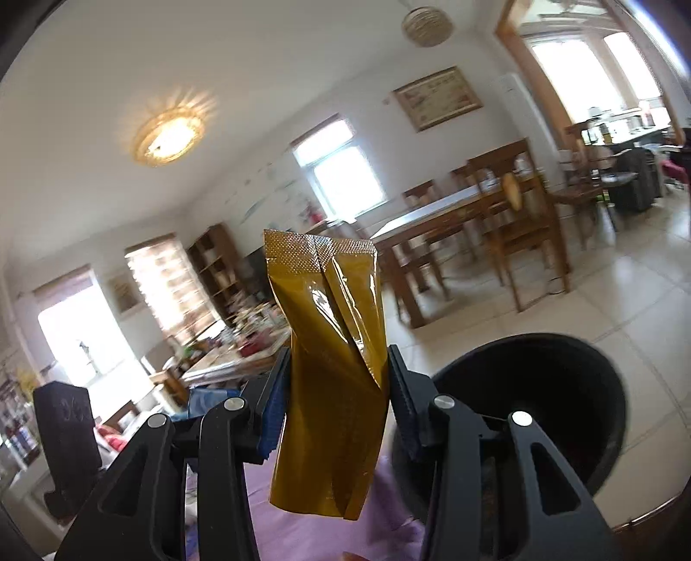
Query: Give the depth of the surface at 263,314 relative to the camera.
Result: approximately 2.38 m
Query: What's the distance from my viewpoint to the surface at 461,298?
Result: approximately 2.02 m
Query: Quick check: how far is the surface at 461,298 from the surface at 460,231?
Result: approximately 1.20 m
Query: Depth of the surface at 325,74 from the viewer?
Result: approximately 2.43 m
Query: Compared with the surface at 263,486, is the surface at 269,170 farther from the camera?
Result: yes
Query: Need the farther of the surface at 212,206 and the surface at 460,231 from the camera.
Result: the surface at 212,206
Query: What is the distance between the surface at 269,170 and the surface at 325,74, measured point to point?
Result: approximately 1.66 m
